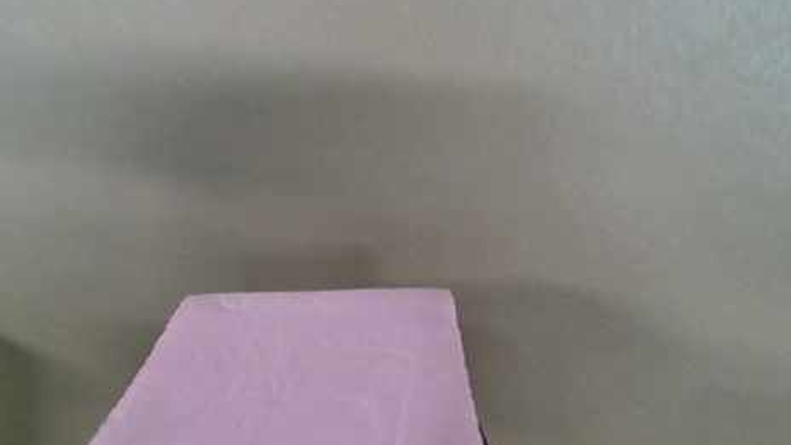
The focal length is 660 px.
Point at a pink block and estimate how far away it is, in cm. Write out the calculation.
Position in the image: (307, 411)
Endpoints: (123, 395), (477, 422)
Size in pixels = √((477 − 123)² + (422 − 395)²) = 355 px
Real size ≈ 6.2 cm
Depth = focal length × real size / size in pixels = 660 × 6.2 / 355 = 11.5 cm
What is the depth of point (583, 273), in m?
0.19
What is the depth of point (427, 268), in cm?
20.3
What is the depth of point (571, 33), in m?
0.18
